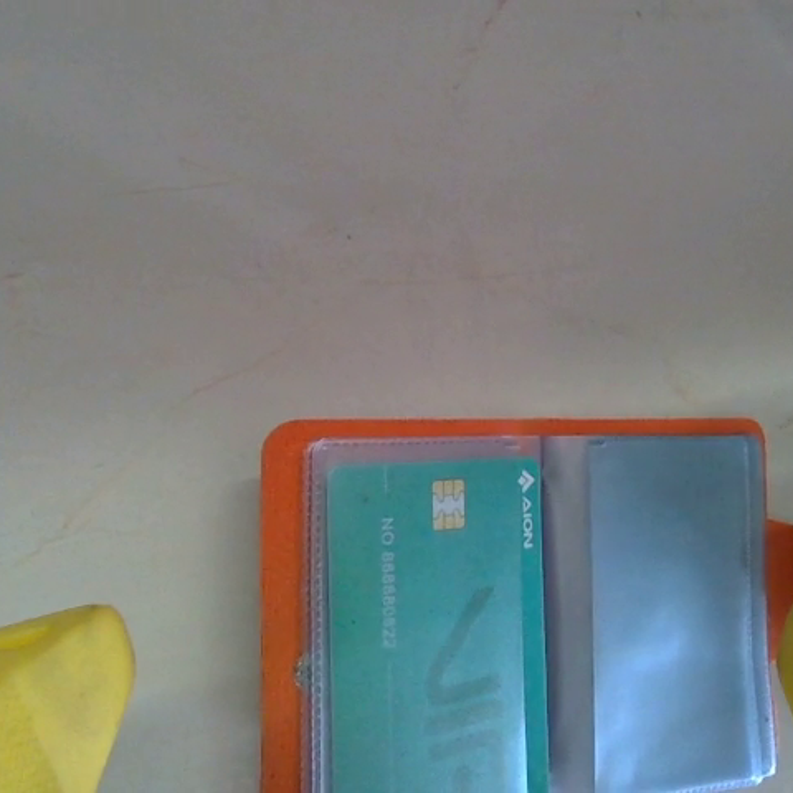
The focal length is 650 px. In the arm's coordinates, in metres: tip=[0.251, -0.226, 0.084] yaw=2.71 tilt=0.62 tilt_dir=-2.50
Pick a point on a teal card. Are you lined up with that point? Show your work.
Teal card: at (435, 577)
Spot straight below the gripper: (383, 581)
Gap right in the picture ≈ 0.011 m
Gap up in the picture ≈ 0.001 m
Picture right, in the arm's axes = (cos(yaw), sin(yaw)) = (cos(2.71), sin(2.71)) = (-0.908, 0.418)
Picture up, in the arm's axes = (-sin(yaw), cos(yaw)) = (-0.418, -0.908)
Move = gap right * picture right + gap up * picture up = 0.011 * (-0.908, 0.418) + 0.001 * (-0.418, -0.908) = (-0.010, 0.004) m
Goal = tip + move = (0.251, -0.226) + (-0.010, 0.004) = (0.241, -0.222) m
Length of the move = sqrt((-0.010)^2 + 0.004^2) = 0.011 m
Lined up (within 0.02 m)? 0.011 < 0.02, so yes
